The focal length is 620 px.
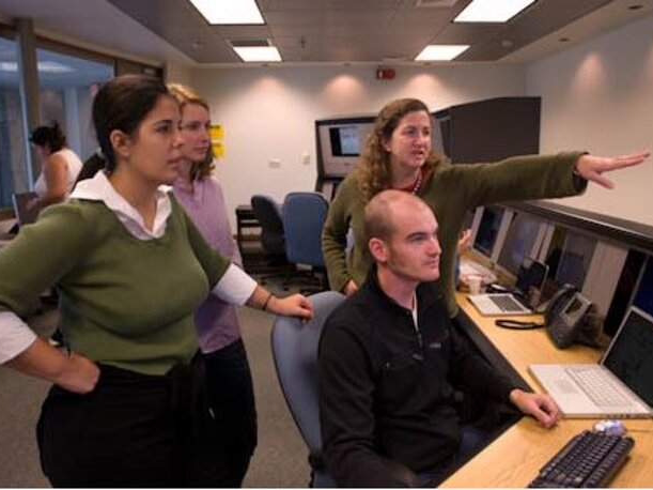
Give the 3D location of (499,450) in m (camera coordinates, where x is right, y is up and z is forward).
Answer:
(0.37, -0.44, 1.30)

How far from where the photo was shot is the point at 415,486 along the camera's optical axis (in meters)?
1.27

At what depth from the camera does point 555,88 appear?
7.39 meters

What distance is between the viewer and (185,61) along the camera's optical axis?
756 centimetres

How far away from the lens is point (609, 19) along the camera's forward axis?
5503 millimetres

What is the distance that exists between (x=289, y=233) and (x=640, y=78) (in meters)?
3.45

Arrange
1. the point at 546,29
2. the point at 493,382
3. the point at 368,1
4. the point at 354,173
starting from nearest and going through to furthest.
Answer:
the point at 493,382 < the point at 354,173 < the point at 368,1 < the point at 546,29

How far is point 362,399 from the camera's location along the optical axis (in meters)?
1.35

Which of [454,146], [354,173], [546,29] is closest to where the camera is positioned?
[354,173]

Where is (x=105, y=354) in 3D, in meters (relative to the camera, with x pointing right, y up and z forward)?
(-0.43, -0.21, 1.21)

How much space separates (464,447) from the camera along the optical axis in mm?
1663

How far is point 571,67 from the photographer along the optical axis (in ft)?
22.7

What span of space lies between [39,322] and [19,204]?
3.01 feet

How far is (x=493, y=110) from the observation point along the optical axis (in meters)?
3.94

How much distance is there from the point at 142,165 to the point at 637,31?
221 inches

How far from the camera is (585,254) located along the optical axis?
2.28 metres

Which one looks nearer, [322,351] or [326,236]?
[322,351]

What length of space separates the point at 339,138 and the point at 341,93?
2.60 metres

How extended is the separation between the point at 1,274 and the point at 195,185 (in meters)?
0.85

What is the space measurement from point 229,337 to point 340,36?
15.7 ft

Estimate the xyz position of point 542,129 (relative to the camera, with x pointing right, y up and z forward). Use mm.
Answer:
(2734, 1455, 7786)

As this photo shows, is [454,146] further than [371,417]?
Yes

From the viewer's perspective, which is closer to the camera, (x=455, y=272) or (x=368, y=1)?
(x=455, y=272)
